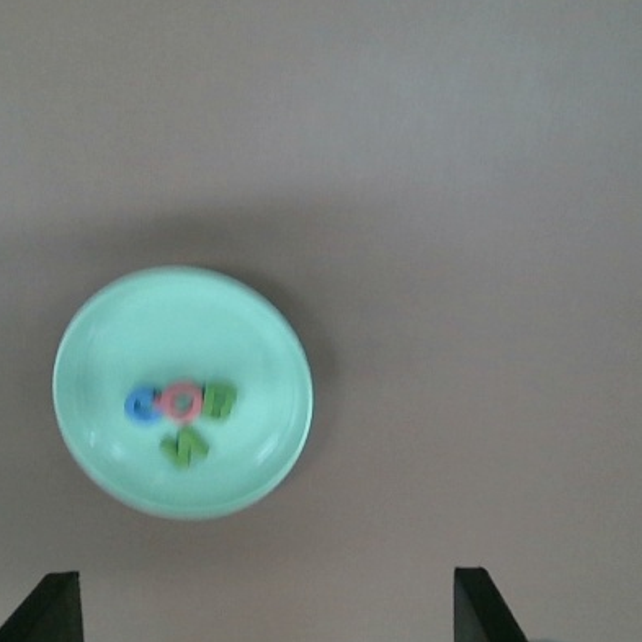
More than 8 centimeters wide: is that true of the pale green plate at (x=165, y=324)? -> yes
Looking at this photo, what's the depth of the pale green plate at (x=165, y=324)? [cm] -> approx. 48.4 centimeters
